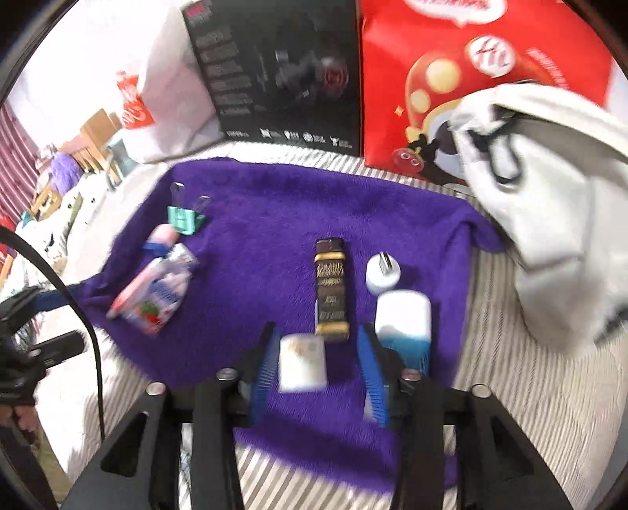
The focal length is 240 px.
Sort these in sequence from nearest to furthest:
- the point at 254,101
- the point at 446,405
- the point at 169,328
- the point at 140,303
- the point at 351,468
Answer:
the point at 446,405 < the point at 351,468 < the point at 140,303 < the point at 169,328 < the point at 254,101

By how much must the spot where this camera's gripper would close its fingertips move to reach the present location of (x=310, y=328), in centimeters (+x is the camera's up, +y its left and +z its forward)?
(-0.7, 0.7, 3.8)

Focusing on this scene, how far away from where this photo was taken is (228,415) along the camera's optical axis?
2.37 inches

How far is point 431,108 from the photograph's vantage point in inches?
5.91

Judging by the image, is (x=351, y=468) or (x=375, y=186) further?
(x=375, y=186)

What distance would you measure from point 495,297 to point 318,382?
0.158 meters

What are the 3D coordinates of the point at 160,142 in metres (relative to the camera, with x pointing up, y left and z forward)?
(0.190, 0.243, 0.273)

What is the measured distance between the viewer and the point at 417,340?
0.122m

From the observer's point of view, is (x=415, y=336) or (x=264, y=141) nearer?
(x=415, y=336)

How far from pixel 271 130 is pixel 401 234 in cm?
21.3

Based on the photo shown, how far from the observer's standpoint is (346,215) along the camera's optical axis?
0.683 ft

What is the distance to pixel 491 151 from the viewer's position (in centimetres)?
10.5

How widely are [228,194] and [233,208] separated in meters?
0.021

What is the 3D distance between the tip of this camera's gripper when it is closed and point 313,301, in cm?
4.9

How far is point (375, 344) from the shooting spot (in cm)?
9.9

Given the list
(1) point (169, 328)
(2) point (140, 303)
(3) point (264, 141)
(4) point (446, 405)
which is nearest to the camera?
(4) point (446, 405)

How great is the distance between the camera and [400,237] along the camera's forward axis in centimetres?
19.1

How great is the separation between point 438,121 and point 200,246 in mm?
245

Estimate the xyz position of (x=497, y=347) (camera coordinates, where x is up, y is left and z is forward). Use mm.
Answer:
(-64, -140, 144)

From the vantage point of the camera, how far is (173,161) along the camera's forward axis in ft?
1.059

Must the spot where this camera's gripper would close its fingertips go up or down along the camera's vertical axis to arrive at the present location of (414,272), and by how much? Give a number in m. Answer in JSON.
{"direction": "up", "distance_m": 0.032}

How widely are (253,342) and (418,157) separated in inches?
8.54

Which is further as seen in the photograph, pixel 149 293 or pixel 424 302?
pixel 149 293

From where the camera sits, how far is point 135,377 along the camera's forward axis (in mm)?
161

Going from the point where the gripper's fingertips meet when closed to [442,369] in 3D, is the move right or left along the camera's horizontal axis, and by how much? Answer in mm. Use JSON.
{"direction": "right", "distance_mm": 70}

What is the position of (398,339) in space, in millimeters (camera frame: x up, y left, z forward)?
(-40, -44, 124)

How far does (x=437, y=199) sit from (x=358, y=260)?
0.265 feet
